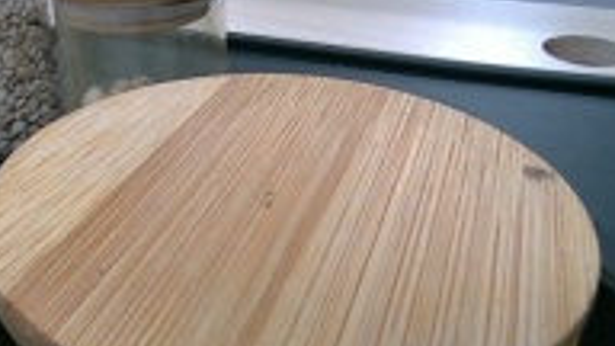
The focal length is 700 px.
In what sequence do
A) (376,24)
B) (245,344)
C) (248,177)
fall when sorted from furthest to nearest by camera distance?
(376,24) → (248,177) → (245,344)

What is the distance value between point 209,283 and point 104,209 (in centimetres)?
1.8

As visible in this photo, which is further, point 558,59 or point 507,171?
point 558,59

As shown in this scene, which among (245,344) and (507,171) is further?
(507,171)

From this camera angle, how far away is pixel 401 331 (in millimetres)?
65

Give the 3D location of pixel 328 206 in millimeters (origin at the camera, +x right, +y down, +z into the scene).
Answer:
(2, 4, 81)

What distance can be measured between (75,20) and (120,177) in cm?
17.4

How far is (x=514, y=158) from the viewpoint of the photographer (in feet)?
0.308

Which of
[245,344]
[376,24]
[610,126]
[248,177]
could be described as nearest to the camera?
[245,344]

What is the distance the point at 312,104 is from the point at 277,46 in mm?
335

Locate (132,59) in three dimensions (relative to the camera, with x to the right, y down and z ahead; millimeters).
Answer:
(-62, -40, 241)

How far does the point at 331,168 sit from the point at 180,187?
1.9cm

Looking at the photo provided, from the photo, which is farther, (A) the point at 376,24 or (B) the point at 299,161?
(A) the point at 376,24

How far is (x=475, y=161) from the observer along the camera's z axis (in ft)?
0.301

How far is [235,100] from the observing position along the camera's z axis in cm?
10.6

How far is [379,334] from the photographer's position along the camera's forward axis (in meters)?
0.064

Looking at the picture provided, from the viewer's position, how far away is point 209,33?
9.78 inches

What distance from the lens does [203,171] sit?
0.279ft

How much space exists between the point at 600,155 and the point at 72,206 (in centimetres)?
30.8

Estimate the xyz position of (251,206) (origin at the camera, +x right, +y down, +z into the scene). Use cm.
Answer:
(-0.7, 0.4, 8.0)

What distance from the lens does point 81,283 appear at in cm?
6.6

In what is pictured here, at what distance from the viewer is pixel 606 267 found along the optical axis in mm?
84
